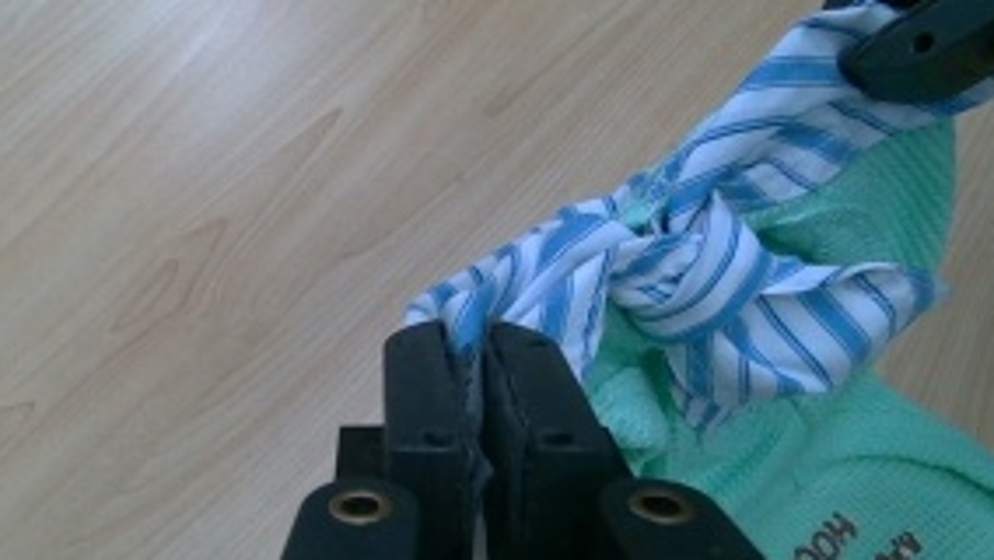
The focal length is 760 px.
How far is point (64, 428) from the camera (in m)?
0.27
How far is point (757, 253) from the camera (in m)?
0.11
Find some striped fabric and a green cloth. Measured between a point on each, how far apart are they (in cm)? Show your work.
Striped fabric: at (712, 274), depth: about 10.4 cm
Green cloth: at (869, 502), depth: about 22.6 cm
Difference across the image: about 11.5 cm
Depth difference = 22.6 - 10.4 = 12.2 cm
Straight-line distance = sqrt(difference across the image^2 + depth difference^2) = sqrt(11.5^2 + 12.2^2) = 16.8 cm
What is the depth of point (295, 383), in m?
0.27
